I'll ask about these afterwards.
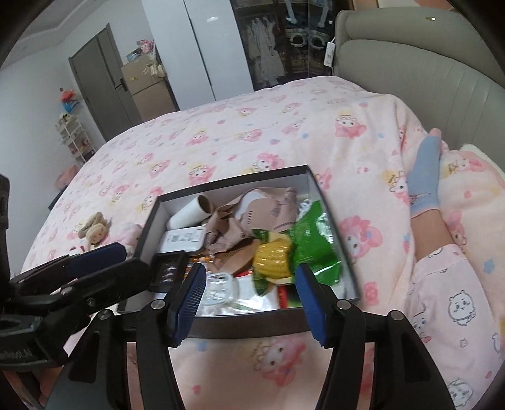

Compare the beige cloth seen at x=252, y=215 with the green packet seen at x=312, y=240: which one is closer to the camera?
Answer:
the green packet
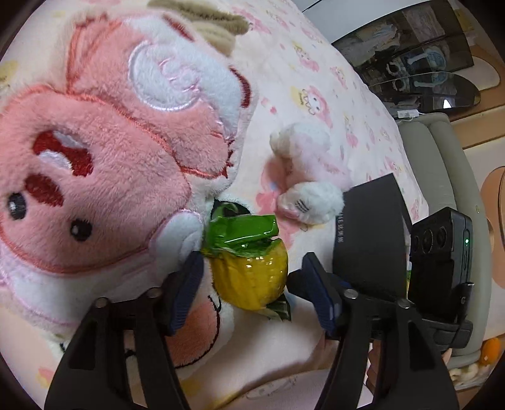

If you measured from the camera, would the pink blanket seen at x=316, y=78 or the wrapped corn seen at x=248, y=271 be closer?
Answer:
the wrapped corn
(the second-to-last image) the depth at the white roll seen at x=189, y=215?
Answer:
roughly 34.3 cm
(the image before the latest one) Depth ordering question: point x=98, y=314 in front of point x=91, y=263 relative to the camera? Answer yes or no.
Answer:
yes
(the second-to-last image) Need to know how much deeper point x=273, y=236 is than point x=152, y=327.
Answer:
roughly 20.4 cm
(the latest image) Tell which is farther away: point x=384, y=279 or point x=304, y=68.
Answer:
point x=304, y=68
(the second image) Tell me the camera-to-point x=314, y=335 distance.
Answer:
roughly 18.5 cm
